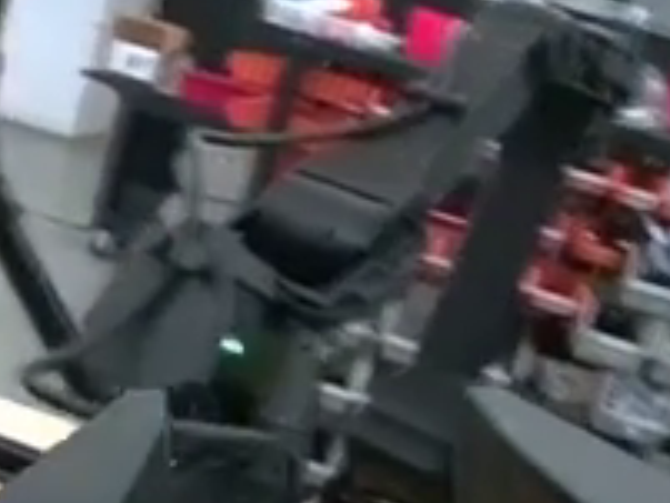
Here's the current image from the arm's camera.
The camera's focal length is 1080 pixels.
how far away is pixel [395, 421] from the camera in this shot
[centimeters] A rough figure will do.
67 cm.
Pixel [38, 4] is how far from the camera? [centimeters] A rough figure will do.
493 cm.
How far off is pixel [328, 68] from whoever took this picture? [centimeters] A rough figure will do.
265 cm.
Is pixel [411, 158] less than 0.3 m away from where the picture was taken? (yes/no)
No.
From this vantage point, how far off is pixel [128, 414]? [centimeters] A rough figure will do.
10 cm.
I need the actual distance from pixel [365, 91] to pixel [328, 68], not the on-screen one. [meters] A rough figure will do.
0.12 m.
